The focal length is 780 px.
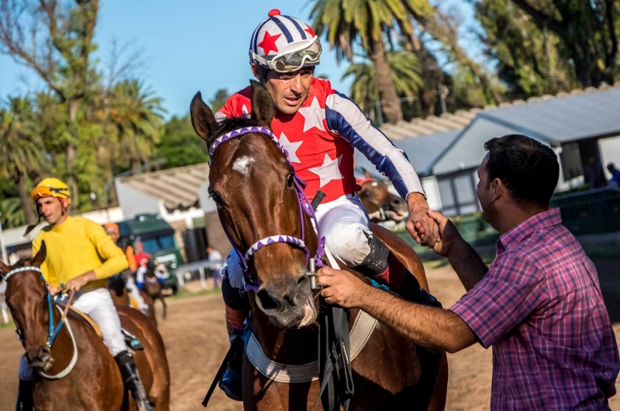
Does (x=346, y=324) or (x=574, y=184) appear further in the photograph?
(x=574, y=184)

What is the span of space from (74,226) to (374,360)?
173 inches

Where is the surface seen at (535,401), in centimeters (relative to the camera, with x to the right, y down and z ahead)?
(81, 70, 280)

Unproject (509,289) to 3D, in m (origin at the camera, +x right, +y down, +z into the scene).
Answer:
(0.70, 0.30, 2.74)

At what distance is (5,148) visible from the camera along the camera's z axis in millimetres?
39188

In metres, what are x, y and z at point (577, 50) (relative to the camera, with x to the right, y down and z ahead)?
(11.65, -6.73, 33.88)

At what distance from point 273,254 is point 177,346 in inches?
537

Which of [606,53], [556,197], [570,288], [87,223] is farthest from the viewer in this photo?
[606,53]

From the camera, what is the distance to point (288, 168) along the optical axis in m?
3.29

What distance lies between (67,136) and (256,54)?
27.6m

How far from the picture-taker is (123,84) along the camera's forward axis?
56.9 meters

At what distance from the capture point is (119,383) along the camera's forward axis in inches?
278

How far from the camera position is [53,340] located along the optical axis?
6.54m

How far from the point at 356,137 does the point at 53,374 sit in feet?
12.7

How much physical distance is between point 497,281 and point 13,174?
41.3 m

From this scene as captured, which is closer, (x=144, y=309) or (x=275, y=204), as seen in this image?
(x=275, y=204)

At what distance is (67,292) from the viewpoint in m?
6.92

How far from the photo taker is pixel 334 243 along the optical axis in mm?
3693

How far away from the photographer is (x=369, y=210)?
1138 centimetres

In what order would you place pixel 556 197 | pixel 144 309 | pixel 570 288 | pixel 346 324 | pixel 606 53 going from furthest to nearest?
pixel 606 53 > pixel 556 197 > pixel 144 309 > pixel 346 324 > pixel 570 288

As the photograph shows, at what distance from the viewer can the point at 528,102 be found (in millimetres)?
30344

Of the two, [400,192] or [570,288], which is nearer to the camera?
[570,288]

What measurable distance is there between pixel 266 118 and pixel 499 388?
151cm
